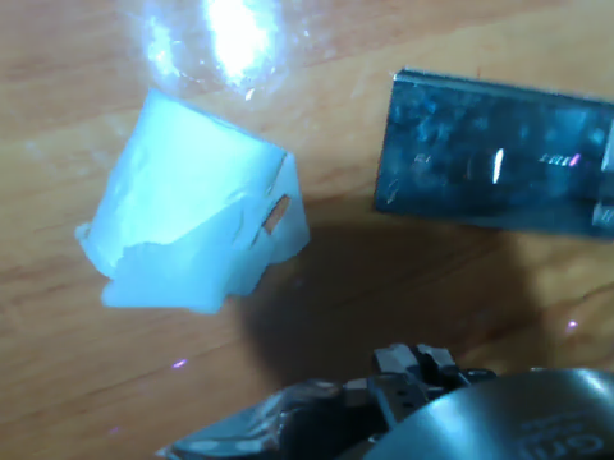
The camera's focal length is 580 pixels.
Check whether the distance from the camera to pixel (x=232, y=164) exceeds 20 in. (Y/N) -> N
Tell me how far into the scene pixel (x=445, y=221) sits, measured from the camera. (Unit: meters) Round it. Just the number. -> 0.42
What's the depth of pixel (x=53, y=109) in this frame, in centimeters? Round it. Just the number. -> 39
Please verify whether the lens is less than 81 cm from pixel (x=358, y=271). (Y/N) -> Y
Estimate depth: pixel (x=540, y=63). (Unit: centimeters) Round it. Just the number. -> 41
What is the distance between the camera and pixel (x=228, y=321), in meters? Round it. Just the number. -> 0.43
